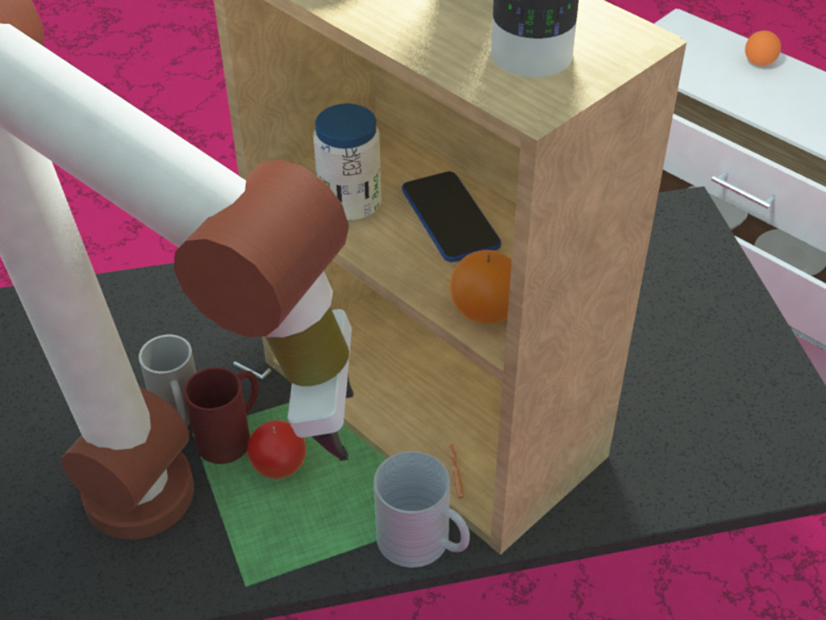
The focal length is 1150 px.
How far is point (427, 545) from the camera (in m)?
1.385
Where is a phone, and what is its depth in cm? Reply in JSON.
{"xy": [450, 215], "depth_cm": 136.6}
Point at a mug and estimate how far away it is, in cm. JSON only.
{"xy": [166, 359], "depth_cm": 156.5}
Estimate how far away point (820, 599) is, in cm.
223.0
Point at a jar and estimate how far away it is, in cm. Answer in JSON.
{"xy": [349, 157], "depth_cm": 130.0}
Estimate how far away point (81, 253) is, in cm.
120.7
